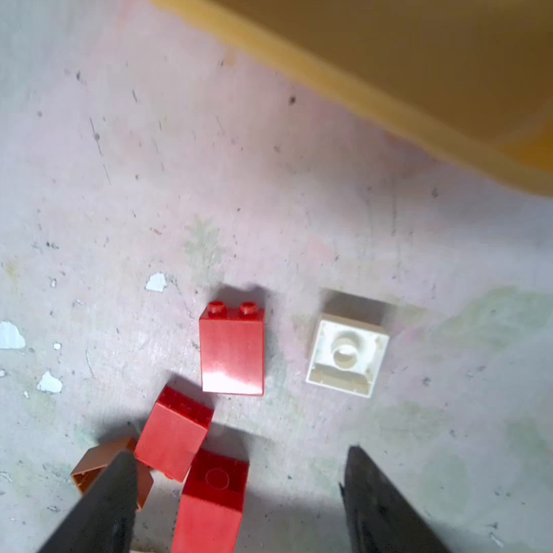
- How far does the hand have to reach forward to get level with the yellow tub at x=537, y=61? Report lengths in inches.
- 3.9 inches
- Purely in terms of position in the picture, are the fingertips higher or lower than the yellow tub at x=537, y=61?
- Lower
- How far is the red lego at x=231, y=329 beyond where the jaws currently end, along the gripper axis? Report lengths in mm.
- 76 millimetres
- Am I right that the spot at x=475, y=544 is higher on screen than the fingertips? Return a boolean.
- False
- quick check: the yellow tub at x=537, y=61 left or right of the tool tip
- Right
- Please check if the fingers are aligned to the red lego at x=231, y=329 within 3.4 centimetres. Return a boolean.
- True
